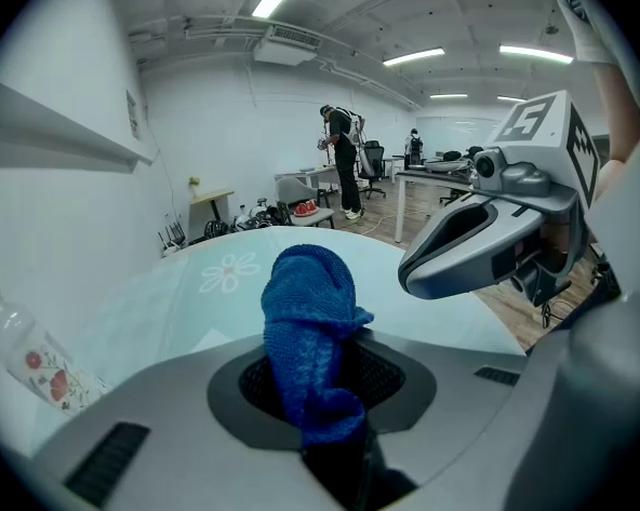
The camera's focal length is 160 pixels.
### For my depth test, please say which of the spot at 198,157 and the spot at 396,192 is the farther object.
the spot at 396,192

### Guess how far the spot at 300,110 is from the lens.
8.0 ft

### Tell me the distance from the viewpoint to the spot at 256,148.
7.6 ft

